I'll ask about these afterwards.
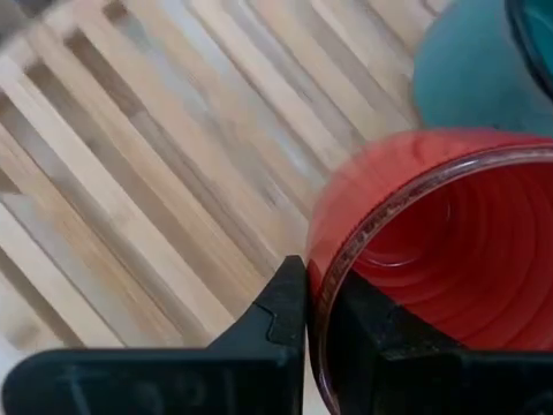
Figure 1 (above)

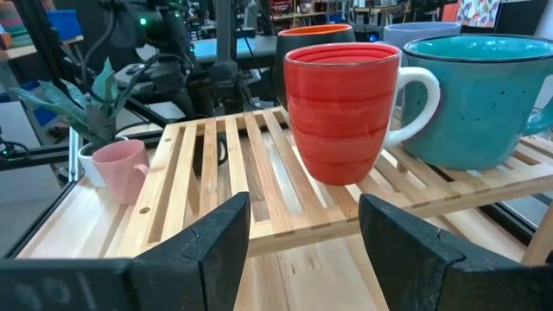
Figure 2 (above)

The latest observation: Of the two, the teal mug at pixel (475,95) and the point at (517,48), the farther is the point at (517,48).
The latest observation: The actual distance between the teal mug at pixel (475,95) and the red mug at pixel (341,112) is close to 108 mm.
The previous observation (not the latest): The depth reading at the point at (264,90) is 213 mm.
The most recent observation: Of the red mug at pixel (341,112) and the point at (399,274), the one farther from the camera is the red mug at pixel (341,112).
